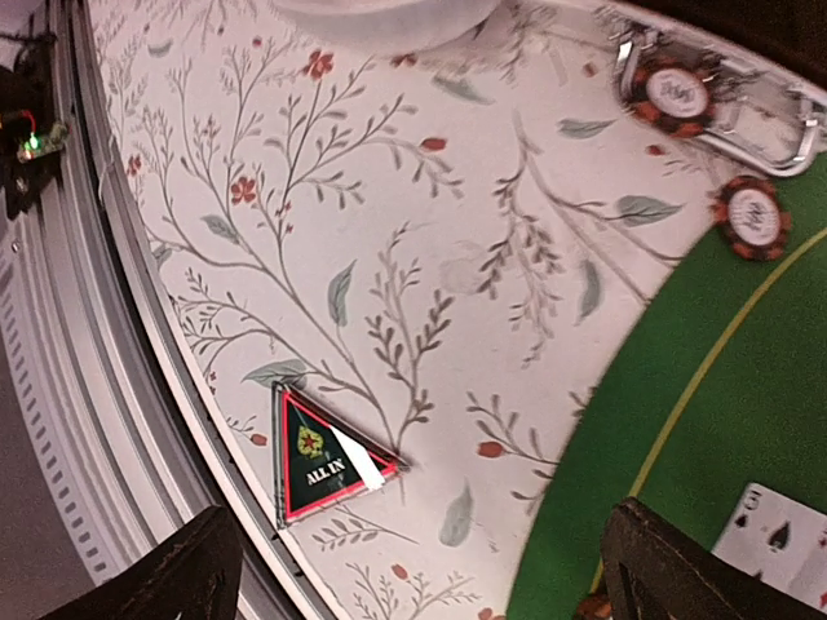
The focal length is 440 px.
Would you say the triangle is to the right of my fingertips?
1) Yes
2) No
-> 2)
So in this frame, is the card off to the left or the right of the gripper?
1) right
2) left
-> 1)
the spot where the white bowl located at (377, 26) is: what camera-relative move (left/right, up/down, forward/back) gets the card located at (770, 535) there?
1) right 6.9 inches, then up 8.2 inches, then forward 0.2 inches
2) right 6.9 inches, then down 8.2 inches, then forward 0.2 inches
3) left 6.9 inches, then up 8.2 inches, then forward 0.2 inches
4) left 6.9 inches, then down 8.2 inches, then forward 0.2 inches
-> 3)
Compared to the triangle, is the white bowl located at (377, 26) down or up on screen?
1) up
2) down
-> 1)
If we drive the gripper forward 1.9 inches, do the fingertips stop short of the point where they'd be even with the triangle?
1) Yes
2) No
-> 1)
